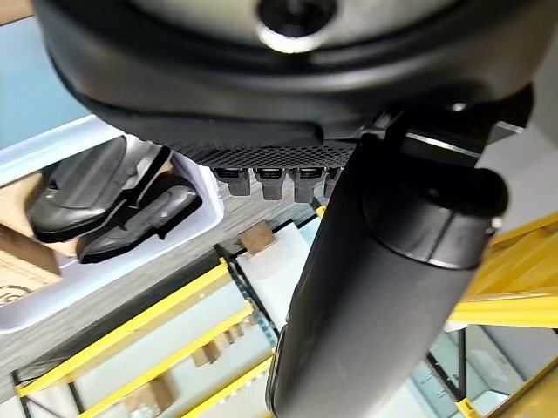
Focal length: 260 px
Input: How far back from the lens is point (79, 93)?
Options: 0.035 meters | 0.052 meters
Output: 0.052 meters
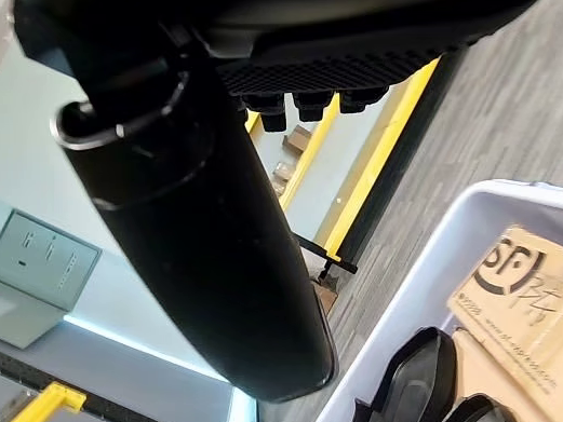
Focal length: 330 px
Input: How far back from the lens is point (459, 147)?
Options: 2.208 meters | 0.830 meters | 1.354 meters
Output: 1.354 meters
